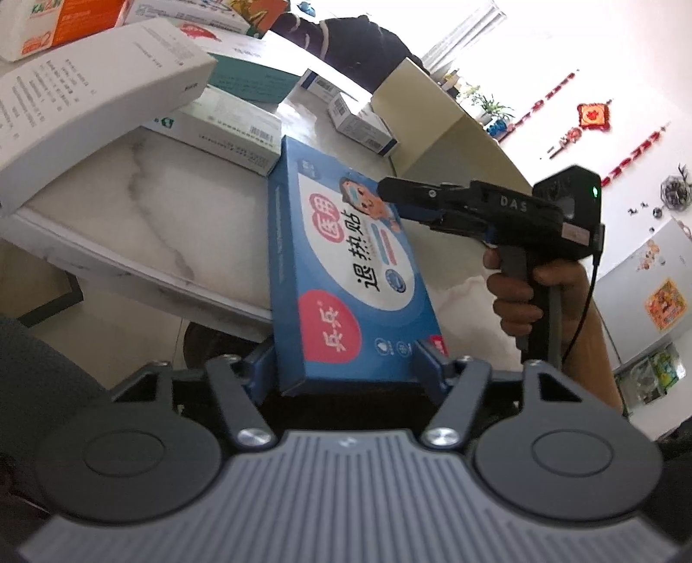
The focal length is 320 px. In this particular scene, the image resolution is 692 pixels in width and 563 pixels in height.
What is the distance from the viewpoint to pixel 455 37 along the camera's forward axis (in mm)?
3707

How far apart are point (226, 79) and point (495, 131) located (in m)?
3.720

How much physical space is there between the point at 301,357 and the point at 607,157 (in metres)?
3.171

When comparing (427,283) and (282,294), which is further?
(427,283)

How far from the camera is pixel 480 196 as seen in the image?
193 millimetres

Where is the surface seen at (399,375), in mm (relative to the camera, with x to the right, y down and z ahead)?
(24, 50, 142)

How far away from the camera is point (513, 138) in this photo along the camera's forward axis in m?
3.035

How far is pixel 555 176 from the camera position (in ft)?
0.777

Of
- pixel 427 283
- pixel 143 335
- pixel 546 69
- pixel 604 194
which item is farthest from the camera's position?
pixel 546 69

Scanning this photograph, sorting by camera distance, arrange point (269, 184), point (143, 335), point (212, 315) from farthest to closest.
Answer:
point (143, 335), point (269, 184), point (212, 315)

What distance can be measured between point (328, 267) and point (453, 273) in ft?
0.733

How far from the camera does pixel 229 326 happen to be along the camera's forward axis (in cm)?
15.0

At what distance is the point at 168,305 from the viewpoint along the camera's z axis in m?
0.133

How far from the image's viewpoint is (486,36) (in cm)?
359.6

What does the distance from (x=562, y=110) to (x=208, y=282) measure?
3.740 meters

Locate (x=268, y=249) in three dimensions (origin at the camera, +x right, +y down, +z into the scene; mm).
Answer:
(-44, -10, 174)

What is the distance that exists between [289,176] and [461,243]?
304 mm

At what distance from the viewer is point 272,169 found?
0.209 metres

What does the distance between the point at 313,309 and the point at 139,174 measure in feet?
0.412

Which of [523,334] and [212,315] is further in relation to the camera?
[523,334]

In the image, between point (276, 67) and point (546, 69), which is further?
point (546, 69)

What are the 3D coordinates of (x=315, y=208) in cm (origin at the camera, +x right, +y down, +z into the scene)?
(-1.8, -3.4, 17.9)

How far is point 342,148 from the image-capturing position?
0.339 m
